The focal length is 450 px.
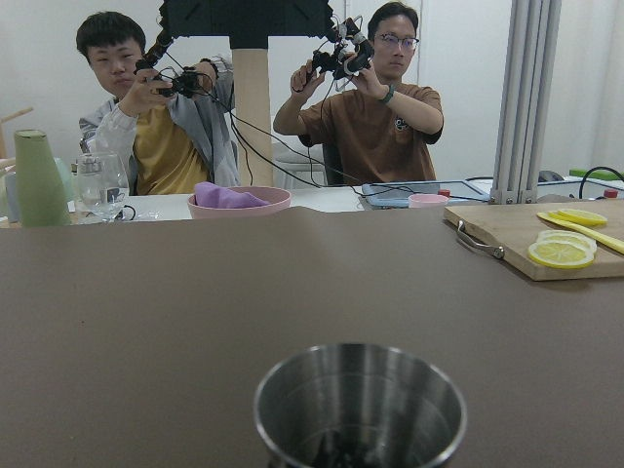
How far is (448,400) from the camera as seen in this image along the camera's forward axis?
0.104 m

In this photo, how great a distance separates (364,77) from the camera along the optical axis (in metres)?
1.351

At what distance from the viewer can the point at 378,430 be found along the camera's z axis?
0.121 meters

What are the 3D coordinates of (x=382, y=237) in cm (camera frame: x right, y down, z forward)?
(9.2, 0.1, 59.3)

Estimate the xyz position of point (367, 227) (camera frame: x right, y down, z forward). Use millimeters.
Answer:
(76, -12, 633)

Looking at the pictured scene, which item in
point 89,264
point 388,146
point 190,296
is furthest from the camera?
point 388,146

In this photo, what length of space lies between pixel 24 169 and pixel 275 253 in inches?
17.27

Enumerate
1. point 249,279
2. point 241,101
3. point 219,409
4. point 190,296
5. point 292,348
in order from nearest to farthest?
point 219,409 < point 292,348 < point 190,296 < point 249,279 < point 241,101

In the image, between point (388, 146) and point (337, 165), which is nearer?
point (388, 146)

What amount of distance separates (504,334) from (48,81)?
2491mm

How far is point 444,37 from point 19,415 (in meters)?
2.709

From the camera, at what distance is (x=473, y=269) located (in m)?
0.482

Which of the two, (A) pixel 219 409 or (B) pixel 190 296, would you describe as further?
(B) pixel 190 296

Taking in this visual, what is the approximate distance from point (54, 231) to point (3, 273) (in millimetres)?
159

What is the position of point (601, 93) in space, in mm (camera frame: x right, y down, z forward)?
(1579, -785, 2469)

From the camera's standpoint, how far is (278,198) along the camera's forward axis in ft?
3.004

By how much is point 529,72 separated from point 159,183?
125.9 centimetres

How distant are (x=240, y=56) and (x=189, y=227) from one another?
0.703 metres

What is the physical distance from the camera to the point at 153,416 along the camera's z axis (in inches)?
10.64

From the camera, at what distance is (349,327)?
1.208ft

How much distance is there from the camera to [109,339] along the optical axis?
14.03 inches

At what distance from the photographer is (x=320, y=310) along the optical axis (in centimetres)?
39.7

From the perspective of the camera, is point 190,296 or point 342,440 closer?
point 342,440
